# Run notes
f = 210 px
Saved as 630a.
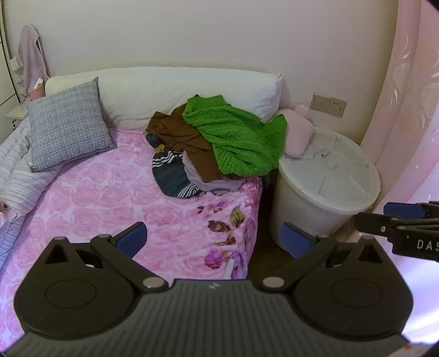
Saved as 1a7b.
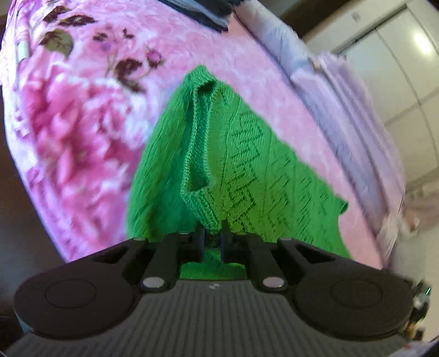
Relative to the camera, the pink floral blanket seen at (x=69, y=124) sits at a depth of 14.9 cm.
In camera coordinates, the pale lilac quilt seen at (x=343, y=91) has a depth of 57.7 cm.
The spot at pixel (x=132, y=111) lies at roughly 20.3 cm from the camera.
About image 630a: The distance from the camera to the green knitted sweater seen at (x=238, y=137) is 64.2 cm.
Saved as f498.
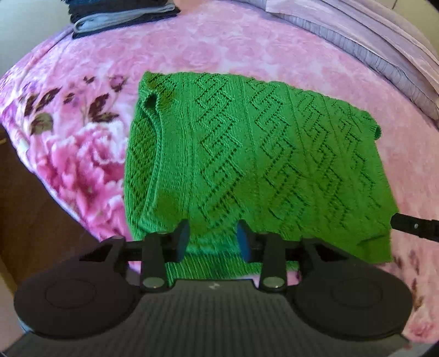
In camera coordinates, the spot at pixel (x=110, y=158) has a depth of 22.7 cm.
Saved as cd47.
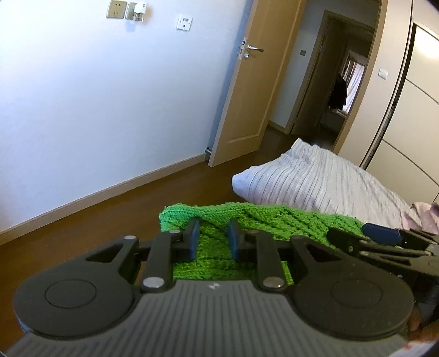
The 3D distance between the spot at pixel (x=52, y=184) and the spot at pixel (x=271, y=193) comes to 97.0 cm.
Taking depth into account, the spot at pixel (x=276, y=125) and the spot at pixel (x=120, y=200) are 273.9 cm apart.
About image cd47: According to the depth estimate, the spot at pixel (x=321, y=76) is 279.6 cm from the camera.
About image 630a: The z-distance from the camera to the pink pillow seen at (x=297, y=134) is 79.1 cm.
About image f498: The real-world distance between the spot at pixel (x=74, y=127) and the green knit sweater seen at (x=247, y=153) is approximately 24.9 cm.
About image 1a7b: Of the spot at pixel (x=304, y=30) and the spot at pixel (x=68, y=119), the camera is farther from the spot at pixel (x=304, y=30).
